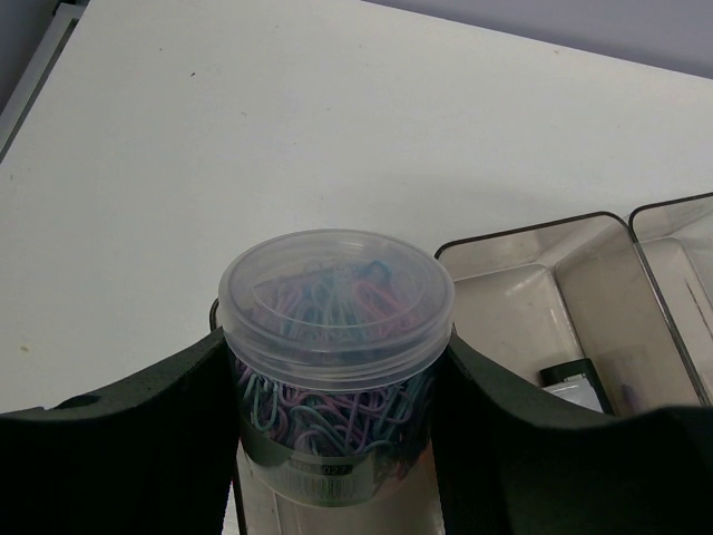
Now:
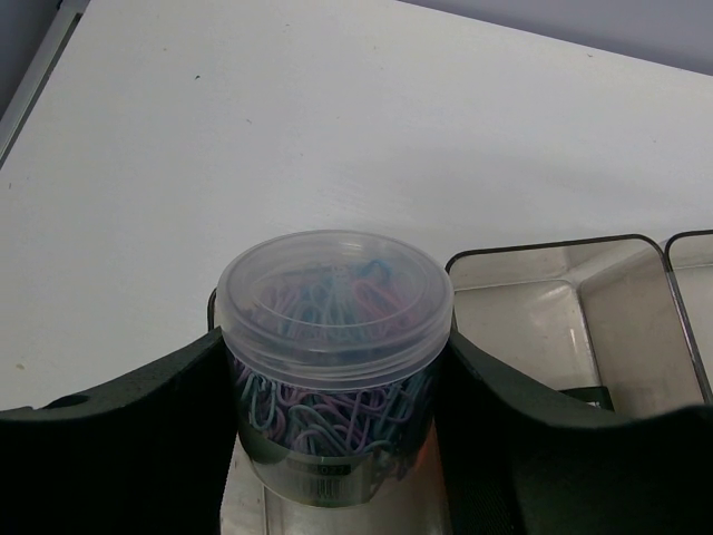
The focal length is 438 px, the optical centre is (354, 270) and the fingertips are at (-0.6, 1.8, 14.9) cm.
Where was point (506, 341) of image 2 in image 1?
[491, 325]
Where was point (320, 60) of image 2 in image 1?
[308, 58]
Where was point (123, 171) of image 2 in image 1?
[118, 164]
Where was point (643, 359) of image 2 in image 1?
[620, 329]
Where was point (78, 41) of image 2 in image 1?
[75, 42]
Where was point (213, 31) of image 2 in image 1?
[205, 32]
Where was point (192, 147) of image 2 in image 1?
[187, 141]
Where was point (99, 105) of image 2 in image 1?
[95, 102]
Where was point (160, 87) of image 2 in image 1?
[156, 84]
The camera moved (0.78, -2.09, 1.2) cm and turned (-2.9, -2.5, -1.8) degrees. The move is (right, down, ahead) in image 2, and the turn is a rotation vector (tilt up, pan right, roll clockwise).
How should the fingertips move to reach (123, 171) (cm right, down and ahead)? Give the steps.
Match in image 1: (118, 164)
Lens distortion: small
Without the rotation = (118, 164) rotated by (2.9, 2.5, 1.8) degrees = (143, 136)
Shift in y = 136 - 171 = -35 px
Pixels from centre = 136 - 270 = -134 px
Depth = (focal length · move down - pixels from centre · move ahead) / shift = (438 · (-2.09) - (-134) · 1.2) / (-35) = (-915.42 - (-160.8)) / (-35) = -754.62 / (-35) = 21.6 cm
Right of the camera ≈ -11.6 cm
Down from the camera ≈ -4.9 cm
Offset = (right, down, depth) - fingertips = (-11.6, -4.9, 21.6) - (-0.6, 1.8, 14.9) = (-11.0, -6.7, 6.7) cm
Between the fingers? no
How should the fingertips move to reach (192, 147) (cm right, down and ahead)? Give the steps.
Match in image 1: (187, 141)
Lens distortion: small
Without the rotation = (187, 141) rotated by (2.9, 2.5, 1.8) degrees = (210, 114)
Shift in y = 114 - 147 = -33 px
Pixels from centre = 114 - 270 = -156 px
Depth = (focal length · move down - pixels from centre · move ahead) / shift = (438 · (-2.09) - (-156) · 1.2) / (-33) = (-915.42 - (-187.2)) / (-33) = -728.22 / (-33) = 22.1 cm
Right of the camera = (x - centre x) · depth / focal length = (192 - 354) · 22.1 / 438 = -8.2 cm
Down from the camera = (y - centre y) · depth / focal length = (147 - 270) · 22.1 / 438 = -6.2 cm
Offset = (right, down, depth) - fingertips = (-8.2, -6.2, 22.1) - (-0.6, 1.8, 14.9) = (-7.6, -8.0, 7.2) cm
Between the fingers? no
